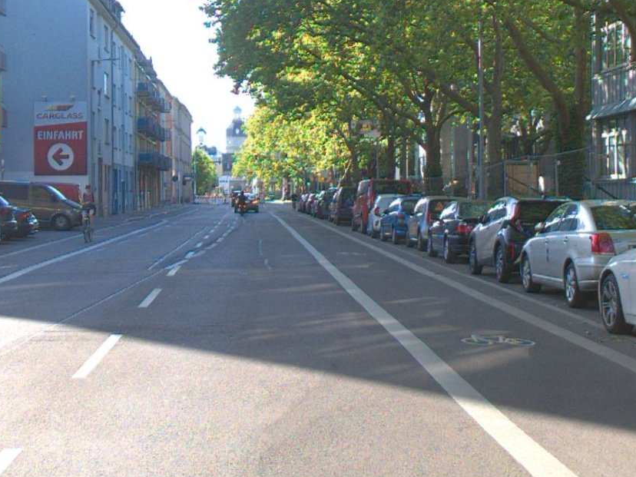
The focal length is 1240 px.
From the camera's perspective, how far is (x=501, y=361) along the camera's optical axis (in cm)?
1189

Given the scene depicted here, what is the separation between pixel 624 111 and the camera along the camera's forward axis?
43.7 m

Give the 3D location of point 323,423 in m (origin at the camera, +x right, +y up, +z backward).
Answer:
(0.04, -1.22, -8.64)

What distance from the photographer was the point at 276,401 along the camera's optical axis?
9427 millimetres

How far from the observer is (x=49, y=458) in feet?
24.4

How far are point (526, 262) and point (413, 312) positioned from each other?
486 centimetres

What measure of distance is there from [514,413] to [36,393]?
3709 millimetres

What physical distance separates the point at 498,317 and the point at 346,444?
8084 millimetres

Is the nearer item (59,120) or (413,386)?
(413,386)

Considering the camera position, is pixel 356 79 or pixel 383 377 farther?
pixel 356 79

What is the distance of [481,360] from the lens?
11.7m

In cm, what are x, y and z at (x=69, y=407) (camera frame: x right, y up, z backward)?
(-184, -119, -914)

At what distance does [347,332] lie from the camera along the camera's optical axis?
1383 centimetres

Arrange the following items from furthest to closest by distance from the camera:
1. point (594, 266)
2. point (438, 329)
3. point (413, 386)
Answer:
1. point (594, 266)
2. point (438, 329)
3. point (413, 386)

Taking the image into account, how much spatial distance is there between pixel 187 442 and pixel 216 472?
91 cm

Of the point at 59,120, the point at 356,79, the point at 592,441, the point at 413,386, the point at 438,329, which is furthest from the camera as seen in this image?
the point at 59,120

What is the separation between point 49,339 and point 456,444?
6.43 m

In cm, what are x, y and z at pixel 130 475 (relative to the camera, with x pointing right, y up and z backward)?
(-106, -127, -701)

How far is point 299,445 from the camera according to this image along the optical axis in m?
7.97

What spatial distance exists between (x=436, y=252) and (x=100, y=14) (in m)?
50.6

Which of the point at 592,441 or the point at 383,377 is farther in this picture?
the point at 383,377

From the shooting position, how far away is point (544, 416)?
8989 millimetres

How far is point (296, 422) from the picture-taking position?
8636 millimetres
